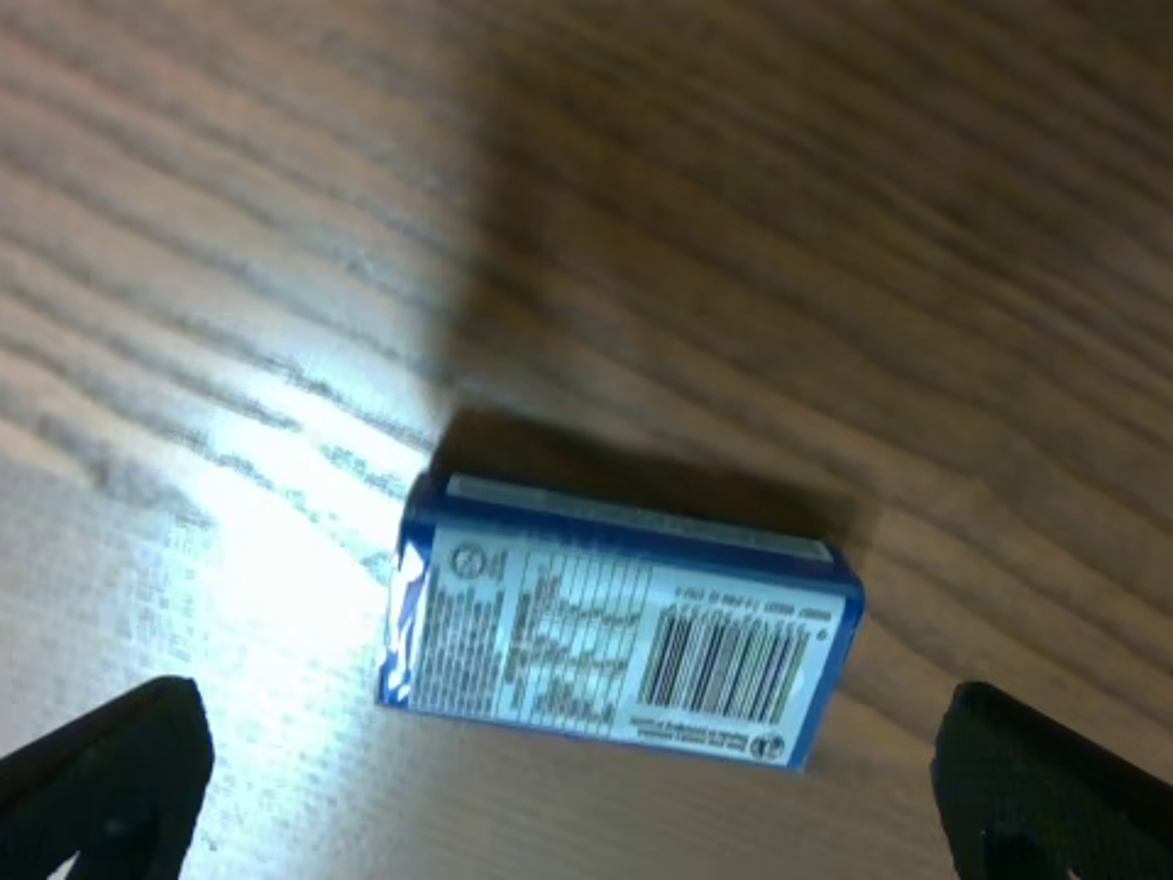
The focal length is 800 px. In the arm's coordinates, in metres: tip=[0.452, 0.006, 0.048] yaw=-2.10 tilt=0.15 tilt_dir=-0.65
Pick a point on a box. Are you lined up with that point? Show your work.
Box: at (599, 622)
Where the gripper would land: (557, 589)
Gap right in the picture ≈ 0.007 m
Gap up in the picture ≈ -0.005 m
Picture right, in the arm's axes = (cos(yaw), sin(yaw)) = (cos(-2.10), sin(-2.10)) = (-0.505, -0.863)
Picture up, in the arm's axes = (-sin(yaw), cos(yaw)) = (0.863, -0.505)
Move = gap right × picture right + gap up × picture up = 0.007 × (-0.505, -0.863) + (-0.005) × (0.863, -0.505) = (-0.008, -0.004) m
Goal = tip + move = (0.452, 0.006) + (-0.008, -0.004) = (0.444, 0.002) m
Length of the move = √((-0.008)² + (-0.004)²) = 0.009 m
Lined up (within 0.02 m)? 0.009 < 0.02, so yes
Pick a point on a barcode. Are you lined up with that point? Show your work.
Barcode: at (724, 658)
Where the gripper would land: (557, 589)
Gap right in the picture ≈ 0.028 m
Gap up in the picture ≈ -0.012 m
Picture right, in the arm's axes = (cos(yaw), sin(yaw)) = (cos(-2.10), sin(-2.10)) = (-0.505, -0.863)
Picture up, in the arm's axes = (-sin(yaw), cos(yaw)) = (0.863, -0.505)
Move = gap right × picture right + gap up × picture up = 0.028 × (-0.505, -0.863) + (-0.012) × (0.863, -0.505) = (-0.024, -0.018) m
Goal = tip + move = (0.452, 0.006) + (-0.024, -0.018) = (0.428, -0.012) m
Length of the move = √((-0.024)² + (-0.018)²) = 0.030 m
Lined up (within 0.02 m)? 0.030 ≥ 0.02, so no
